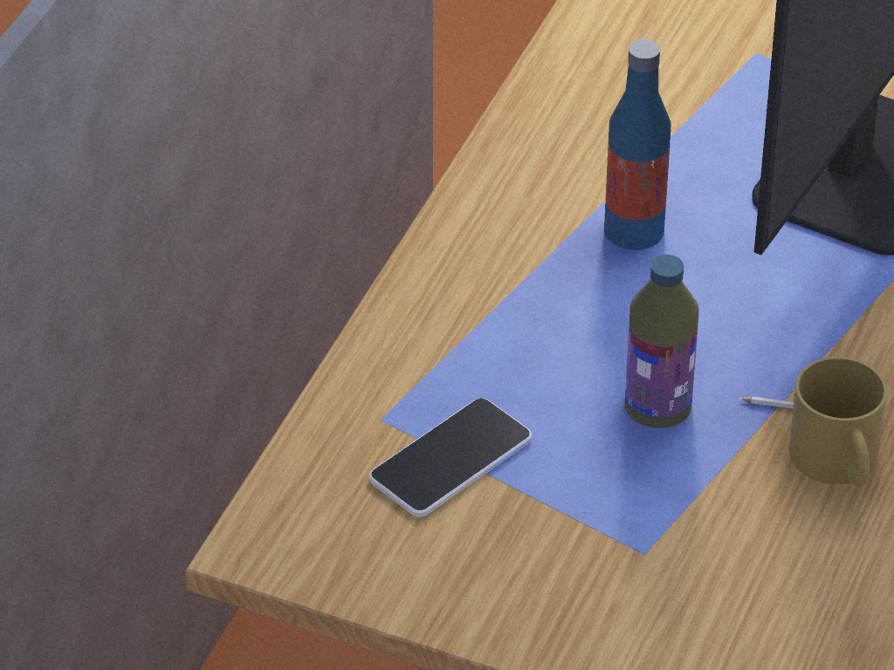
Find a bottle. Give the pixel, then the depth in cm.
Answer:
(662, 347), 308.2 cm

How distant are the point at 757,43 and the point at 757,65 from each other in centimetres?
3.9

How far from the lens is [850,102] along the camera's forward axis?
3267 mm

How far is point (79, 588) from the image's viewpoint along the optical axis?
3.40 meters

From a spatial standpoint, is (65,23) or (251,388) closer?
(65,23)

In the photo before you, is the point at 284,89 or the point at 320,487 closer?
the point at 320,487

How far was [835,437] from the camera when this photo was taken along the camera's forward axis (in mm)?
3061

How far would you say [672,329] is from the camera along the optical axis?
3068mm

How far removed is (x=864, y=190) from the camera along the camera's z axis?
11.103 feet

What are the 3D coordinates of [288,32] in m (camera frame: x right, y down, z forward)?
(-0.166, -0.316, 3.520)

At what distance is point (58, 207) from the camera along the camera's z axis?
10.134 feet

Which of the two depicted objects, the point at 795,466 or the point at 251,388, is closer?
the point at 795,466

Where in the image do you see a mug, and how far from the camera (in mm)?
[837,420], 3046 mm

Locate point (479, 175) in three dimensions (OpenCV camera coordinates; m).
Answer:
(0.033, -0.162, 3.414)

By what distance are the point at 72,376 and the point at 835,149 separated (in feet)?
2.53

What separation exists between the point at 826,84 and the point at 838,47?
3.6cm

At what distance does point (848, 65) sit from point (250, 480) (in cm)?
69.5

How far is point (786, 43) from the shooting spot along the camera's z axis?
3.01m

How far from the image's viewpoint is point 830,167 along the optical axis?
340.3cm
